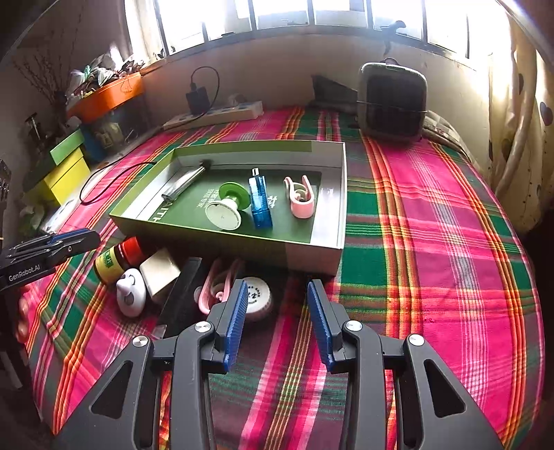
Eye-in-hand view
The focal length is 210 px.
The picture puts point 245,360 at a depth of 120 mm.
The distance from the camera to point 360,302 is 136 mm.
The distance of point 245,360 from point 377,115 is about 359 mm.
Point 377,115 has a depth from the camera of 272 mm.
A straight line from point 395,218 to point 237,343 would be 178 mm long.
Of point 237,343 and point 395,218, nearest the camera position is point 237,343.
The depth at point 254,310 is 125 mm.
